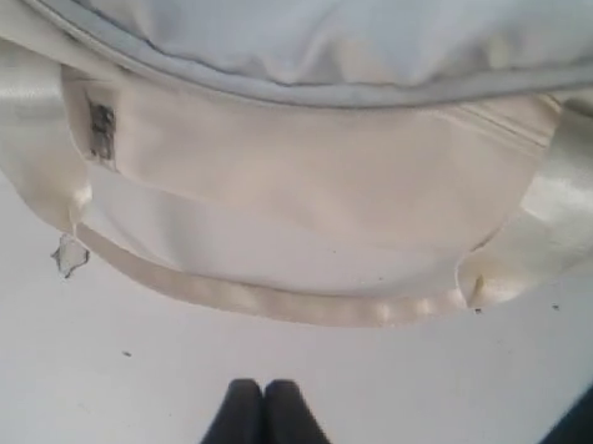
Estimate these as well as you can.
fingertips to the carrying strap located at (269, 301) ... 24.5 cm
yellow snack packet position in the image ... no yellow snack packet in this image
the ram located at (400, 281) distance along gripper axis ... not in the image
